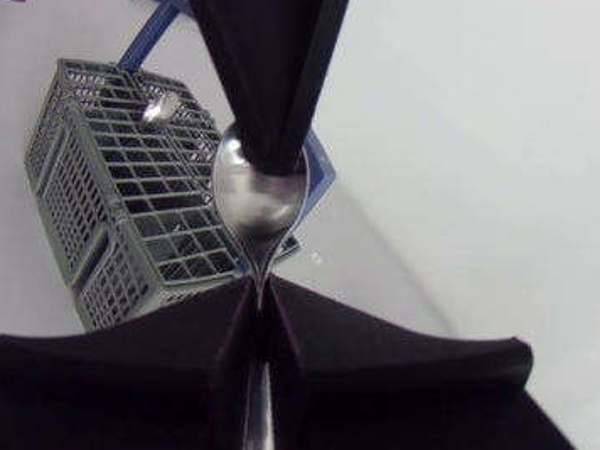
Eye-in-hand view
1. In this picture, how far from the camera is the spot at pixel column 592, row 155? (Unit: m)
0.570 m
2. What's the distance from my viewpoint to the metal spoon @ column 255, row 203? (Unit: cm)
10.2 cm
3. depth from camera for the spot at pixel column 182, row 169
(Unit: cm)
27.4 cm
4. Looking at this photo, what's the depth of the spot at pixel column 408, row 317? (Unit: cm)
65.4 cm
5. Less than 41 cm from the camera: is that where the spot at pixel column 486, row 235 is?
no
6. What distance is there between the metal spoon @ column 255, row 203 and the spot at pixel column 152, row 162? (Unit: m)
0.179 m
